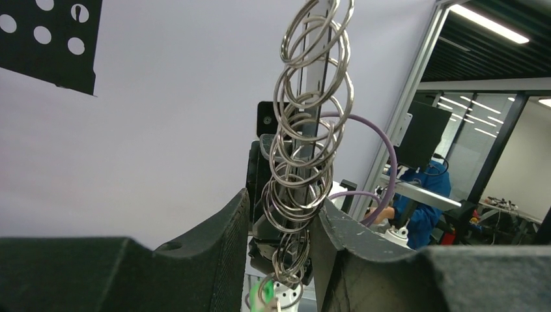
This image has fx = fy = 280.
Operator: From the viewpoint of this shot, is the spot at <193, 84> under 200 cm away?
(A) Yes
(B) No
Robot: (A)
Operator: Ranking the spot at <234, 245> and the spot at <505, 42> by distance from the camera, which comes out farther?
(A) the spot at <234, 245>
(B) the spot at <505, 42>
Robot: (B)
Operator: Camera distance of the spot at <157, 156>?
(A) 75.0 cm
(B) 38.4 cm
Robot: (A)
Operator: depth from camera for the spot at <522, 99>
(A) 92.5 cm
(B) 391.8 cm
(C) 44.9 cm
(D) 190.4 cm
Robot: (B)
Operator: i need the depth for the spot at <387, 158>
(A) 146.2 cm
(B) 81.6 cm
(C) 45.6 cm
(D) 25.5 cm
Robot: (B)
Operator: dist the spot at <264, 66> to the spot at <157, 156>?
(A) 315.3 cm
(B) 154.4 cm
(C) 37.0 cm
(D) 75.6 cm
Robot: (C)
